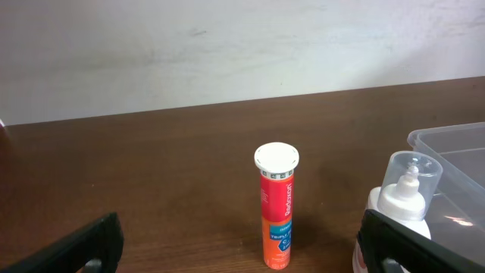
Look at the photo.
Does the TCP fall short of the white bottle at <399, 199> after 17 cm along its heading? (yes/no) no
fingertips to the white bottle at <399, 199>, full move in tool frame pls 12.0 cm to the right; 5.3 cm down; 7.6 cm forward
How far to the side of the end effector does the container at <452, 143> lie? 22.8 cm to the right
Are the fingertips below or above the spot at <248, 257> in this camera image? above
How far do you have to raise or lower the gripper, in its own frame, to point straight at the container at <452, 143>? 5.1 cm down
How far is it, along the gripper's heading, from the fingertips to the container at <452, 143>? 16.6 cm
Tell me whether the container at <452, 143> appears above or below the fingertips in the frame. above
